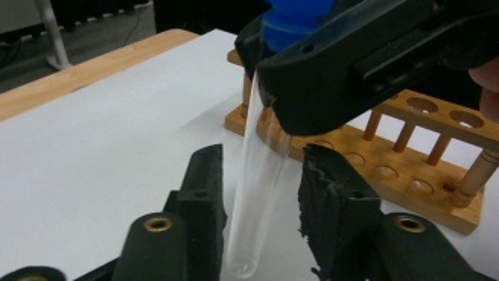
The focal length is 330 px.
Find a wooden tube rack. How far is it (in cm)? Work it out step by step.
Pixel: (414, 179)
Opposite edges: (391, 200), (437, 99)
Apparent size = √((437 − 391)² + (200 − 99)²) = 111 px
Physical size ≈ 9.0 cm
Depth = focal length × physical size / apparent size = 330 × 9.0 / 111 = 26.8 cm
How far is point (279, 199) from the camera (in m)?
0.283
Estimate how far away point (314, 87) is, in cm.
7.9
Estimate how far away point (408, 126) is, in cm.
29.2
